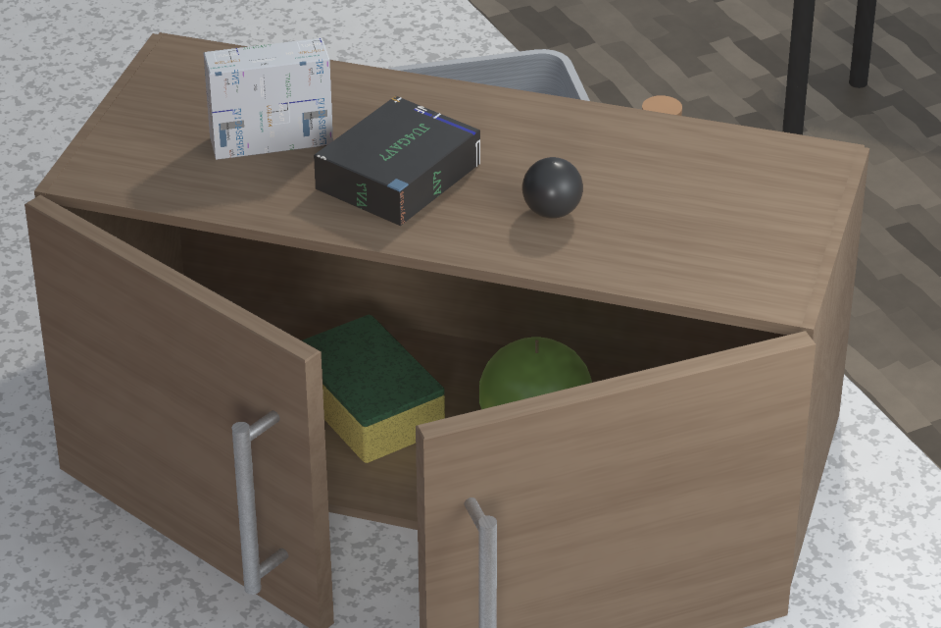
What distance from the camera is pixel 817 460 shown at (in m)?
1.762

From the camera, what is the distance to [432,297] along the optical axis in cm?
191.5

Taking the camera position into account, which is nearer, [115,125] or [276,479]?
[276,479]

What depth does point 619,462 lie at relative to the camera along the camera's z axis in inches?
61.35

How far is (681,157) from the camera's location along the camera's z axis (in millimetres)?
1717

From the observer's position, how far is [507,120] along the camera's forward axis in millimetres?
1754

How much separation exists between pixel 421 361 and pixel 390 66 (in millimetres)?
426

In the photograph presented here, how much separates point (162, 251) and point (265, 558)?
326mm

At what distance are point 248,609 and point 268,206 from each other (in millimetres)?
272

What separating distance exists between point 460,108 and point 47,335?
0.324 meters

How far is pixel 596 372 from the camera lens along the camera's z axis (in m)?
1.897

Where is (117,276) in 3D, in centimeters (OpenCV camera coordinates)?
(-22.8, -2.4, 164.3)

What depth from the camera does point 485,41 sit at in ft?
7.478

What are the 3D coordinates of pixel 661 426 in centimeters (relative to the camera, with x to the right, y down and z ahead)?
(11.6, 6.8, 155.3)

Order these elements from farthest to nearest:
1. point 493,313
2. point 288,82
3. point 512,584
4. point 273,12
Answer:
point 273,12
point 493,313
point 288,82
point 512,584

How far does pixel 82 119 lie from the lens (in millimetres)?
2181

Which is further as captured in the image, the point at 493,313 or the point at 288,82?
the point at 493,313
